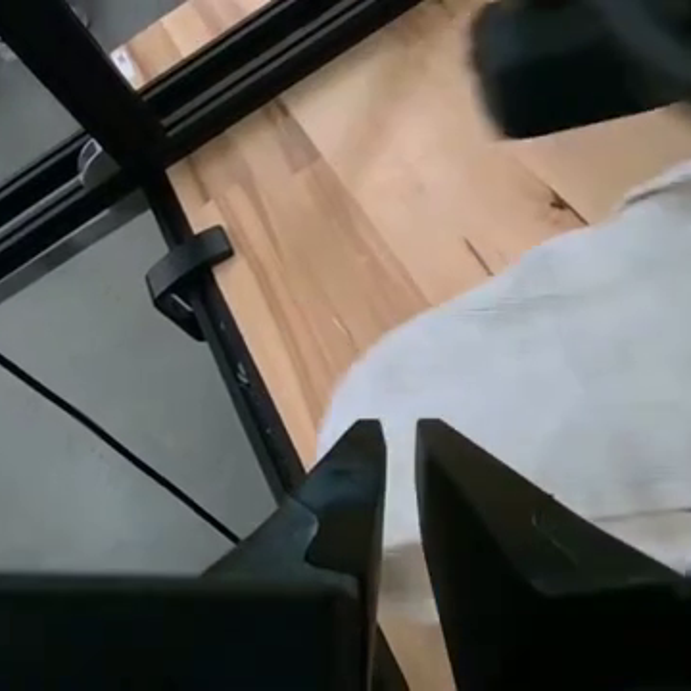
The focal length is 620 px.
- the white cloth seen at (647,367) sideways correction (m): 0.12 to the right
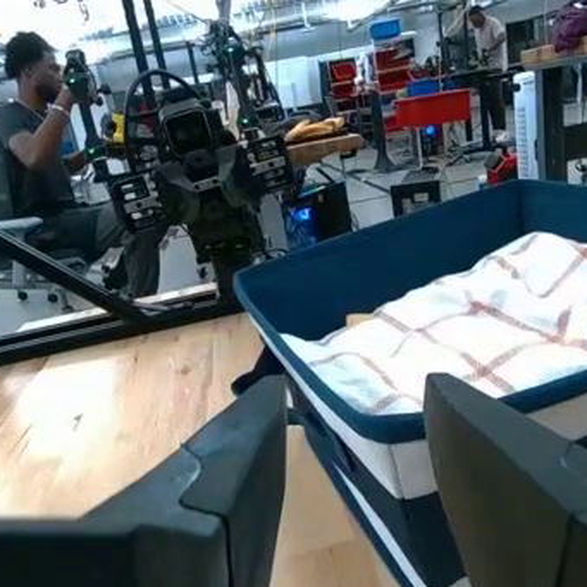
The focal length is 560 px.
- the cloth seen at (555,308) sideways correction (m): 0.16 to the right
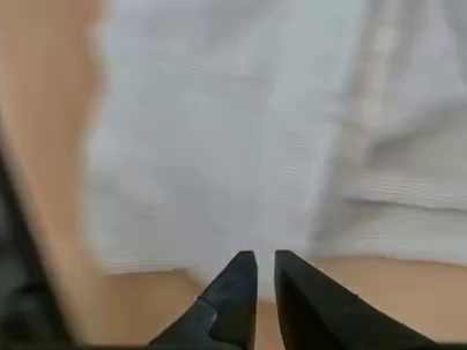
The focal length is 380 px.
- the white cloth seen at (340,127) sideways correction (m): 0.04 to the right
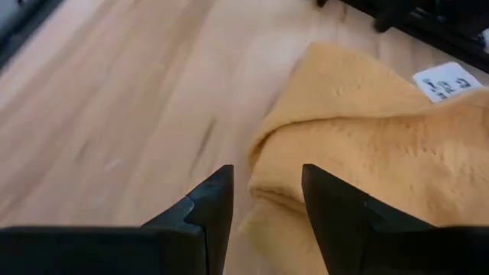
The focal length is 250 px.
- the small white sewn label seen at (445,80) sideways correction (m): 0.21 to the right
